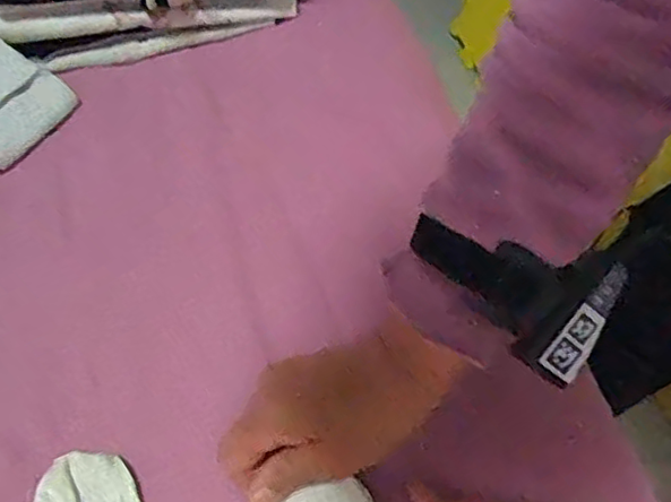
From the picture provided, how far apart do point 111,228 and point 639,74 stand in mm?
454

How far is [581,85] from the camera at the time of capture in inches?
12.07

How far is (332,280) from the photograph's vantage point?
0.736 metres

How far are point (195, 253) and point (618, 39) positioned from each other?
454mm

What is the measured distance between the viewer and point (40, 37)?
1.688 ft

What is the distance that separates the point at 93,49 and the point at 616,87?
0.403 metres

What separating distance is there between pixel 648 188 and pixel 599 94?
0.056m

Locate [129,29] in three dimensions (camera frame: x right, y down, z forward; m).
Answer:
(-0.166, -0.179, 0.537)

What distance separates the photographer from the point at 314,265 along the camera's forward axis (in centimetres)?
72.6

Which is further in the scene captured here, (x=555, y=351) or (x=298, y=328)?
(x=298, y=328)

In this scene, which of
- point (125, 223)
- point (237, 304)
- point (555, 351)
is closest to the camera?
point (555, 351)

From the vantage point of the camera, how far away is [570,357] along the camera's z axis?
1.162ft

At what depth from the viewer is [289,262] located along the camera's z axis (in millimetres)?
718

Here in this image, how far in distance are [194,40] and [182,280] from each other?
0.234 meters

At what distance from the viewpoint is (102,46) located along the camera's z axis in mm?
539

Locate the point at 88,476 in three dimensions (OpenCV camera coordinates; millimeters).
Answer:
(-133, 121, 361)

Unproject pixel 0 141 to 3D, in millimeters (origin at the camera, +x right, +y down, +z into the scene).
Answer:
(-243, -79, 476)

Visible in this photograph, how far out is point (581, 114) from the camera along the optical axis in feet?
1.019

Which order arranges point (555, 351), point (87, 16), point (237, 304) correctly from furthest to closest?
point (237, 304)
point (87, 16)
point (555, 351)

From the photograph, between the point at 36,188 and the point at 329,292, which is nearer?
the point at 36,188

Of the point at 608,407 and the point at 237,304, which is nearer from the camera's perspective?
the point at 608,407

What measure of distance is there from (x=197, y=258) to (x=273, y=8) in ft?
0.808

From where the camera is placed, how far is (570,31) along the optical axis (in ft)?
0.983
